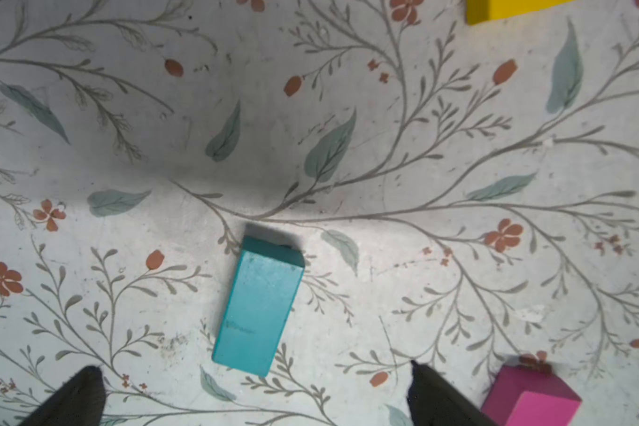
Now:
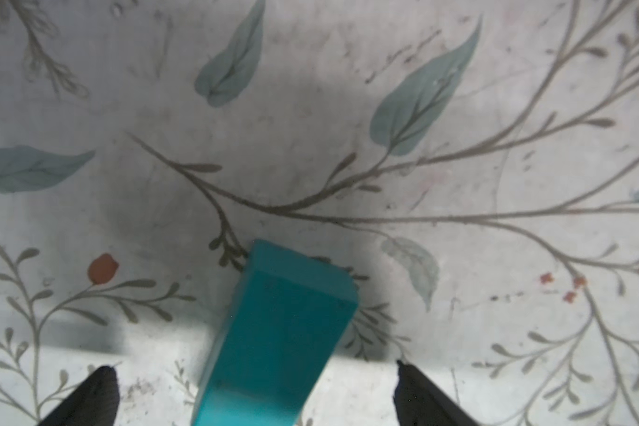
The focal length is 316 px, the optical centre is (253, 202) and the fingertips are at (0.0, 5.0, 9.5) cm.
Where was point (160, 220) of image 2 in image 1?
[188, 227]
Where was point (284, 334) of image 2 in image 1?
[263, 290]
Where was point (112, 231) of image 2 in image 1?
[161, 236]
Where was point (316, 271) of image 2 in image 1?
[282, 253]
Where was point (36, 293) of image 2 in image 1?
[114, 278]
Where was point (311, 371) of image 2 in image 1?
[282, 313]
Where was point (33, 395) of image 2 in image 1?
[109, 349]
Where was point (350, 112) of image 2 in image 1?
[292, 160]
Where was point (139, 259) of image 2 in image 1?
[176, 252]
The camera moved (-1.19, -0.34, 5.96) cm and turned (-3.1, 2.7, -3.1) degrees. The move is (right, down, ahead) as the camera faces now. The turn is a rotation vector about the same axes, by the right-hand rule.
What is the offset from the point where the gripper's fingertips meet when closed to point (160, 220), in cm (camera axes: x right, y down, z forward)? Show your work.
Match in image 1: (188, 227)
Lens distortion: small
With the camera's turn undone = (188, 227) rotated by (3.1, -2.7, 3.1) degrees = (172, 206)
Shift in y = 206 - 220 = -14 px
Pixels from centre = 206 - 202 = 4 px
Depth = (focal length * move down - pixels from centre * move ahead) / shift = (316 * (-0.34) - 4 * 5.96) / (-14) = (-107.44 - 23.84) / (-14) = -131.28 / (-14) = 9.4 cm
Right of the camera = (x - centre x) * depth / focal length = (160 - 253) * 9.4 / 316 = -2.8 cm
Down from the camera = (y - centre y) * depth / focal length = (220 - 202) * 9.4 / 316 = 0.5 cm
Offset = (right, down, depth) - fingertips = (-2.8, 0.5, 9.4) - (0.0, 5.0, 9.5) = (-2.8, -4.5, -0.1) cm
Between the fingers? no
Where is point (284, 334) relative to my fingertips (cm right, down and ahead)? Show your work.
Match in image 1: (263, 290)
Lens distortion: small
With the camera's turn undone = (263, 290) rotated by (3.1, -2.7, 3.1) degrees = (244, 272)
Shift in y = 272 - 334 = -62 px
Pixels from centre = 272 - 202 = 70 px
Depth = (focal length * move down - pixels from centre * move ahead) / shift = (316 * (-0.34) - 70 * 5.96) / (-62) = (-107.44 - 417.2) / (-62) = -524.64 / (-62) = 8.5 cm
Right of the camera ~ 0.8 cm
Down from the camera ~ 3.3 cm
Offset = (right, down, depth) - fingertips = (0.8, 3.3, 8.5) - (0.0, 5.0, 9.5) = (0.8, -1.7, -1.0) cm
Between the fingers? no
